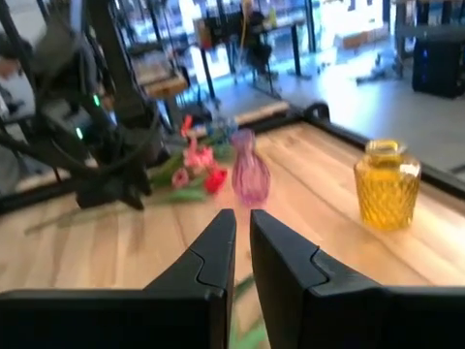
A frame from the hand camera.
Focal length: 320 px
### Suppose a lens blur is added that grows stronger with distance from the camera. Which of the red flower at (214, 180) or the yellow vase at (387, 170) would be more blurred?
the red flower

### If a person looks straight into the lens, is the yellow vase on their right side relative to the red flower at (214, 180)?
no

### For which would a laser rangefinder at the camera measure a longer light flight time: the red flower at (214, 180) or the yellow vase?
the red flower

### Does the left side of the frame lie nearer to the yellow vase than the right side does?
no

